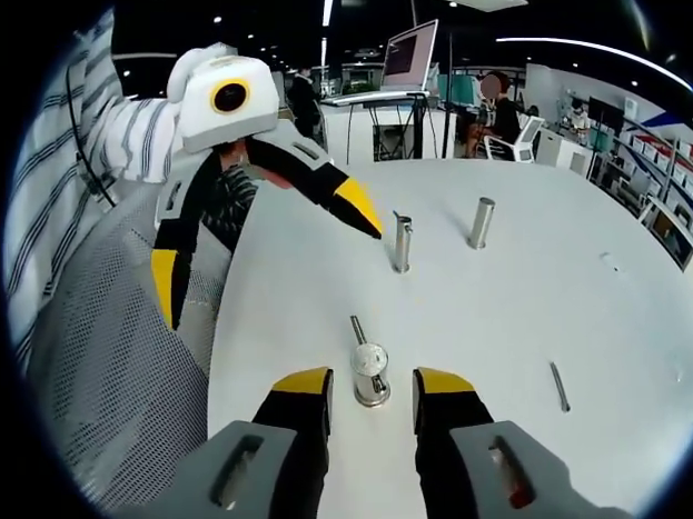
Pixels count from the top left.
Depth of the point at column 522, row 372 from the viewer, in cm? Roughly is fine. About 14 centimetres.
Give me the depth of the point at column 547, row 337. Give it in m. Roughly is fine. About 0.16 metres.
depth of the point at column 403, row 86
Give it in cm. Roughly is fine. About 56 centimetres.
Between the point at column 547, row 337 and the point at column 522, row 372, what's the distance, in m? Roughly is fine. About 0.06 metres.
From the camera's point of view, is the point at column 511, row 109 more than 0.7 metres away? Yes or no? Yes.
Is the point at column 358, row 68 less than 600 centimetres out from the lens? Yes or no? Yes.
